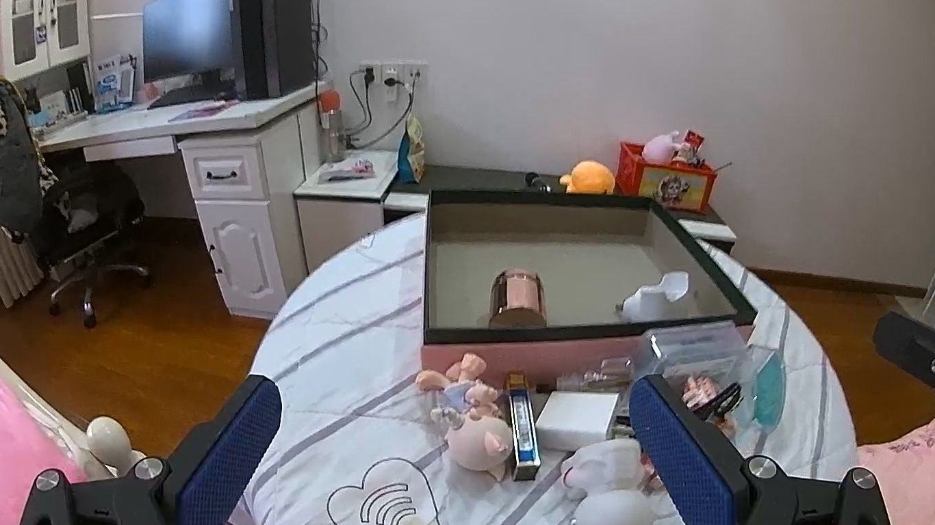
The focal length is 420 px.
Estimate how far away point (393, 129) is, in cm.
151.0
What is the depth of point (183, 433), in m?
0.95
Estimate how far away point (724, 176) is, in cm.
144.9
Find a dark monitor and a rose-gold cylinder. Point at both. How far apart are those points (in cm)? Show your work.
Dark monitor: at (185, 27), depth ≈ 120.7 cm
Rose-gold cylinder: at (516, 289), depth ≈ 33.1 cm
Difference across the image ≈ 140.6 cm
Depth difference = 120.7 - 33.1 = 87.6 cm
Distance = √(difference across the image² + depth difference²) = √(140.6² + 87.6²) = 165.7 cm
